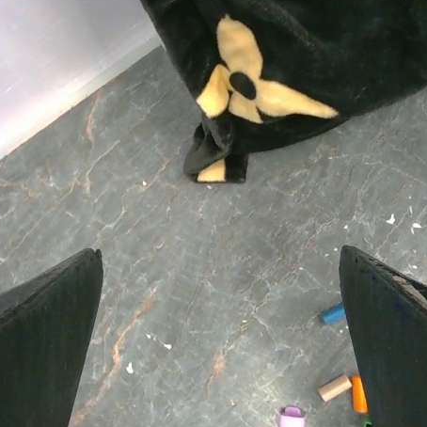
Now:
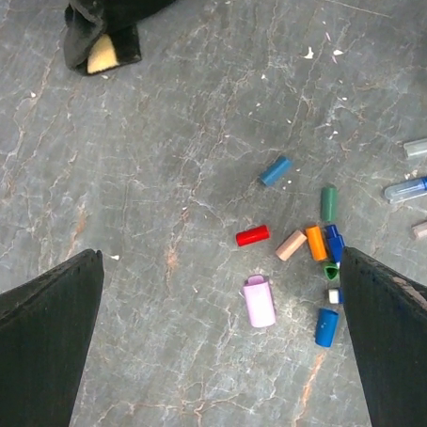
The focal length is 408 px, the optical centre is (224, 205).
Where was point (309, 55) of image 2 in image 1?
[391, 221]
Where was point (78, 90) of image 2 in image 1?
[183, 191]
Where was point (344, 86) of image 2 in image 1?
[417, 256]
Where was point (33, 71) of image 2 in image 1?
[151, 164]
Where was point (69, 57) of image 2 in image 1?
[188, 166]
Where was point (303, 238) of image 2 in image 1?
[348, 385]
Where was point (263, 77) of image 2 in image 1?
[346, 227]
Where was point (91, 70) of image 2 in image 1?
[200, 178]
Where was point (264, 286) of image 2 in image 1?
[300, 421]
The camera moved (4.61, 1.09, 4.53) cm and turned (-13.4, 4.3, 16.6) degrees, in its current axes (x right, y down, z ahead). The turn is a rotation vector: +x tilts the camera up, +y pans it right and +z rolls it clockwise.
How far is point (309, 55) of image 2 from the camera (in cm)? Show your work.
In image 1: (391, 221)
Lens distortion: small
With the camera's turn undone = (391, 221) rotated by (13.4, -4.3, -16.6) degrees = (345, 82)
Parallax in x = 345 - 309 = 36 px
Pixels from centre = 345 - 224 = 121 px
Depth = (focal length * move right - pixels from centre * move ahead) / parallax = (408 * 4.61 - 121 * 4.53) / 36 = (1880.88 - 548.13) / 36 = 1332.75 / 36 = 37.0 cm
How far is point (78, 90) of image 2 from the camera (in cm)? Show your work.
In image 1: (183, 191)
Lens distortion: small
With the camera's turn undone = (183, 191) rotated by (13.4, -4.3, -16.6) degrees = (134, 111)
Parallax in x = 134 - 78 = 56 px
Pixels from centre = 134 - 224 = -90 px
Depth = (focal length * move right - pixels from centre * move ahead) / parallax = (408 * 4.61 - (-90) * 4.53) / 56 = (1880.88 - (-407.7)) / 56 = 2288.58 / 56 = 40.9 cm
